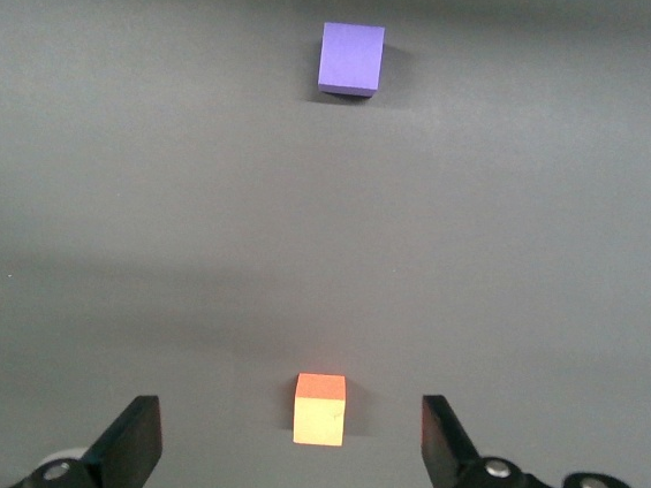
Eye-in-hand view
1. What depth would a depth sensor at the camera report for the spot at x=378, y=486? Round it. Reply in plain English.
That's 24 inches.
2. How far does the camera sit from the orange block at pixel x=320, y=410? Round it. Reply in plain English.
Somewhere near 21 inches.
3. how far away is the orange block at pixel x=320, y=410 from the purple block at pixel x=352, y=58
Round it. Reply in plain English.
About 16 inches apart.
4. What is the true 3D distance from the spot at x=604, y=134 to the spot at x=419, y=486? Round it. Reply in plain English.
Just about 20 inches.
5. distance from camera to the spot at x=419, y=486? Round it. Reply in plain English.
Maybe 24 inches.
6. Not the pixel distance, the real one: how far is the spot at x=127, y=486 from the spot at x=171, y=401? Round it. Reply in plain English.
Estimated: 20 inches.
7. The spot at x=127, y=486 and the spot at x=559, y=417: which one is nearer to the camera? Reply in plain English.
The spot at x=127, y=486 is closer.
